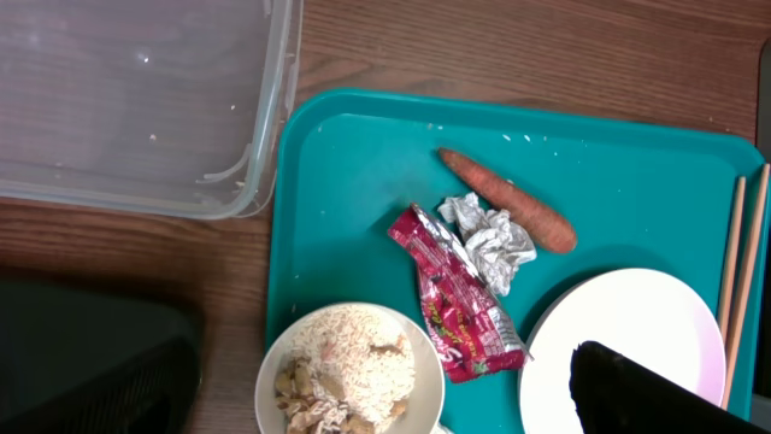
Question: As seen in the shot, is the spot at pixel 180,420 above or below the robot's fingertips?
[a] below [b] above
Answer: a

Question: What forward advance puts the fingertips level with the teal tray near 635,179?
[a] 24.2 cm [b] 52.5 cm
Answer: a

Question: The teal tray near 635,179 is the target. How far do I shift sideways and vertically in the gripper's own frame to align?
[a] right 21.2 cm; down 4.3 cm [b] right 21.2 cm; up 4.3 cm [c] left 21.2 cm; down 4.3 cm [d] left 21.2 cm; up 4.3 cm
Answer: a

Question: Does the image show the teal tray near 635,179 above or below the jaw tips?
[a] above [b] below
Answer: a

